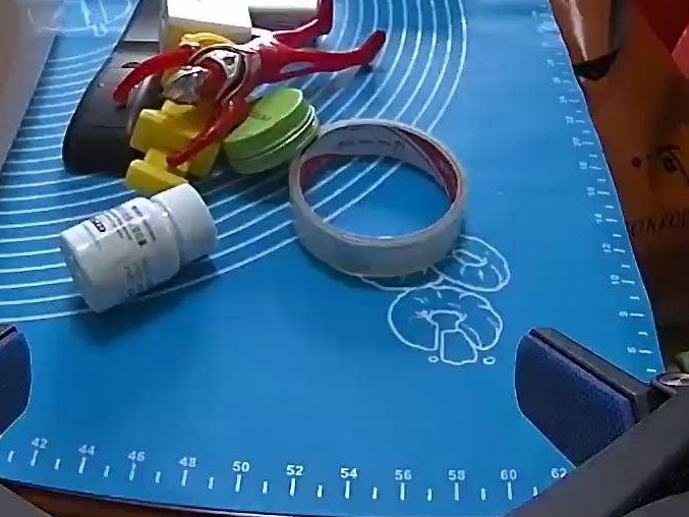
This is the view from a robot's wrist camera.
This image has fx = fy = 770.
After rotating the frame by 180°, which direction from the tape roll, left or right, would you look to find the white pill bottle at (141, 245)?
right

If the white pill bottle at (141, 245) started tipping sideways toward the tape roll, which side of the white pill bottle at (141, 245), left or right as the camera sees it, would need a brace?
right

